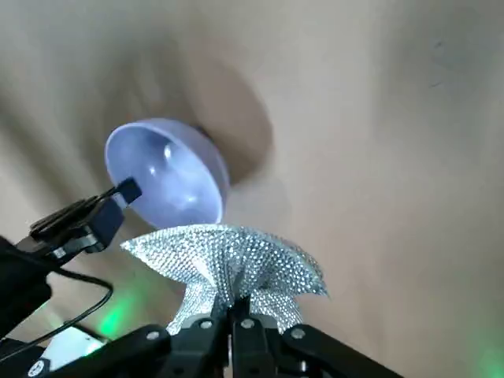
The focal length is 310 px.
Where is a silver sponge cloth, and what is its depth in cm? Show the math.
Pixel: (226, 264)
Opposite edges: (223, 225), (225, 314)
Apparent size = √((225 − 223)² + (314 − 225)²) = 89 px
Actual size ≈ 3.5 cm
Depth = focal length × actual size / apparent size = 310 × 3.5 / 89 = 12.2 cm
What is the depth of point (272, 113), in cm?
28.1
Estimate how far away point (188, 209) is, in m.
0.361
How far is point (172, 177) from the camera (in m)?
0.358
